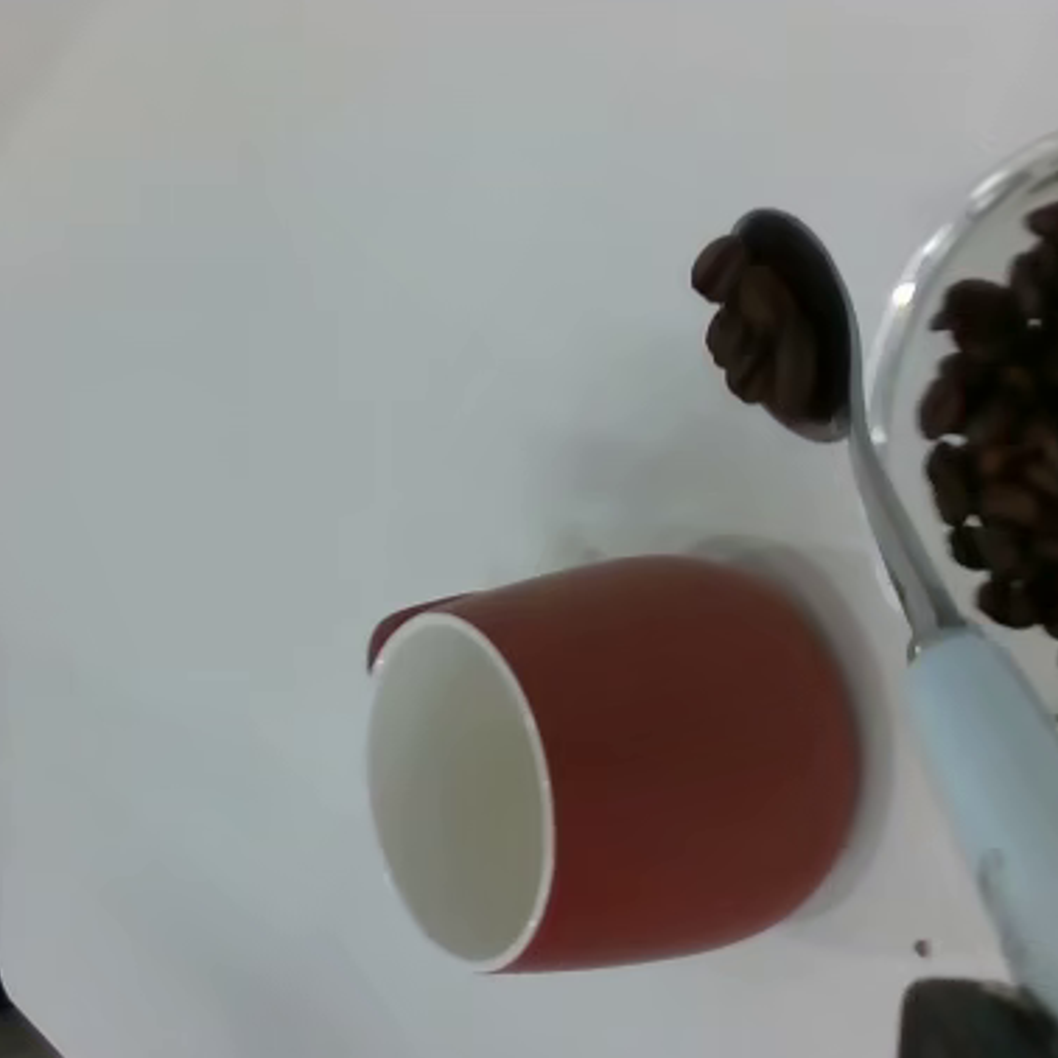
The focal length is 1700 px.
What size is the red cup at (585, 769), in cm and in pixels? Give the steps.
True size ≈ 11.1 cm
Endpoints: (373, 812), (851, 716)
Apparent size = sqrt((851 - 373)^2 + (812 - 716)^2) = 488 px
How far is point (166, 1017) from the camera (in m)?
0.769
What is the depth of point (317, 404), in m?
0.581
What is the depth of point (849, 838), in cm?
39.0
